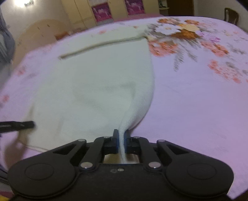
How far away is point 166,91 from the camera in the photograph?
0.641ft

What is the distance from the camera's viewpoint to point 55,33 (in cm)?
155.0

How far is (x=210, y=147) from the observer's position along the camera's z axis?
0.387 feet

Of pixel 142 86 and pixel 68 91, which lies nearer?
pixel 142 86

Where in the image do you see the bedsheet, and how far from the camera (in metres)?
(193,108), 0.161 metres

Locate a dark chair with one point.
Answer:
[230,15]

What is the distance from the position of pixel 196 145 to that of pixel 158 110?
8.1cm

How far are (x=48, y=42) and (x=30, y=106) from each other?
1792 millimetres

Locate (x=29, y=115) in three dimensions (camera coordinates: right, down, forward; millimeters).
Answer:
(-262, 30, 252)

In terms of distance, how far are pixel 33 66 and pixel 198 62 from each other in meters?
0.807

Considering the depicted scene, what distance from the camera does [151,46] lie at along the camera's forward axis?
310mm

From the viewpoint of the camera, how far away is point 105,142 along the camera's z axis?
97 millimetres

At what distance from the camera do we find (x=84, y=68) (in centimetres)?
30.9

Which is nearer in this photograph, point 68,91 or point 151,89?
point 151,89

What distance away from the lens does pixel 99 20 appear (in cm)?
210.4

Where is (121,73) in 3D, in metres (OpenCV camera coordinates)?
(0.000, -0.070, 0.250)

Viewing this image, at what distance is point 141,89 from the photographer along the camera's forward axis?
0.677ft

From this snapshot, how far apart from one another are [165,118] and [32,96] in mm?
413

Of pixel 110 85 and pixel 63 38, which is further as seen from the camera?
pixel 63 38
